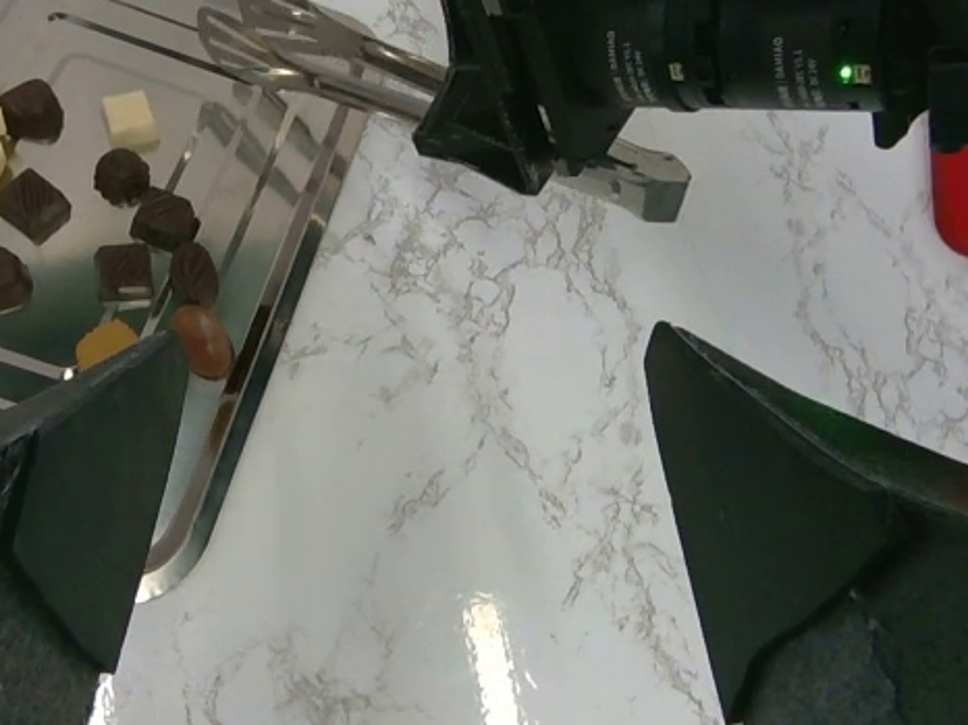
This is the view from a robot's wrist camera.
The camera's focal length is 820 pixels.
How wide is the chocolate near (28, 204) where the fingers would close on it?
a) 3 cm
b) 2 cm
a

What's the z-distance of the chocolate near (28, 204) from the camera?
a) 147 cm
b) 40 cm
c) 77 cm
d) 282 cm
b

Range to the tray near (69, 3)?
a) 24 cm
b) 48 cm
b

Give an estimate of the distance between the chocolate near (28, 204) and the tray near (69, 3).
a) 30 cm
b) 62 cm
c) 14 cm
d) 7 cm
c

